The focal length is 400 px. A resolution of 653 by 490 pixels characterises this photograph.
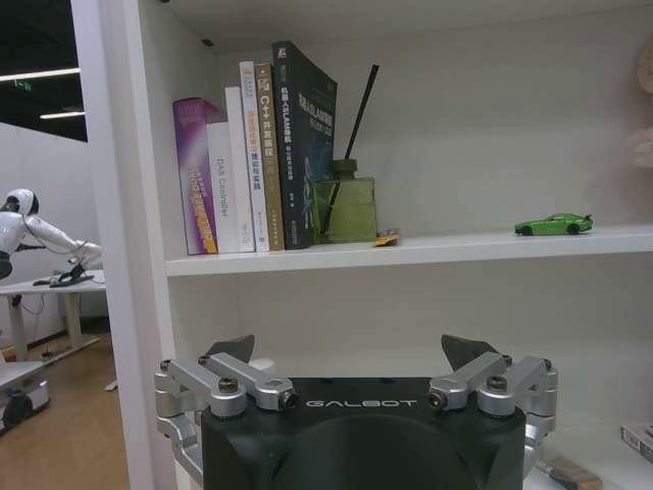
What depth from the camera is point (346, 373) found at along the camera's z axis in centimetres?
71.8

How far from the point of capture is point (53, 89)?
5.27m

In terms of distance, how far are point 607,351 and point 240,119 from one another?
68.6cm

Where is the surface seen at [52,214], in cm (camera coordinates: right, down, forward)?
(-258.3, -34.0, 372.3)

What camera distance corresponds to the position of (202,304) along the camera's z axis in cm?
57.5

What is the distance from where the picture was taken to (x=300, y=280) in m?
0.71

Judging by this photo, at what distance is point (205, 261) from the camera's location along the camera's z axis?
0.47m

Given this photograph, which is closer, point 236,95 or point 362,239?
point 236,95

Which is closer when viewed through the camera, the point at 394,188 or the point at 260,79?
the point at 260,79

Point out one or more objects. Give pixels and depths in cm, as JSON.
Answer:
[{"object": "green diffuser bottle", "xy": [346, 204], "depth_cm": 56.3}, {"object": "green toy car", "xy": [553, 224], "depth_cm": 46.8}]

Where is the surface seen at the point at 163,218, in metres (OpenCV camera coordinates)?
(-0.200, -0.039, 0.485)

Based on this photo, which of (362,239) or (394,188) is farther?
(394,188)

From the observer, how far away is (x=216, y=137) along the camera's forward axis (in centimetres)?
51.8

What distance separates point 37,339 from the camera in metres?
3.51

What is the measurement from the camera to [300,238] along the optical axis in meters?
0.52

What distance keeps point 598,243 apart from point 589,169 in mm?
281

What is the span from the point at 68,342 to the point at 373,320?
3.82 metres

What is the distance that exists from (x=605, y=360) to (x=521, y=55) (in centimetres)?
51.9
